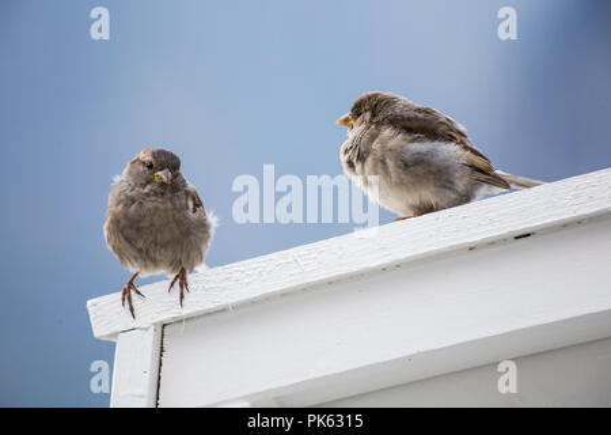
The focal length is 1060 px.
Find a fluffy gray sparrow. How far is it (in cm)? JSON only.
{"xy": [416, 158], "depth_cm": 71.1}
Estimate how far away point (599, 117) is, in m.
0.961
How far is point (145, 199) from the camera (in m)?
0.716
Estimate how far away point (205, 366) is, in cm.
51.7
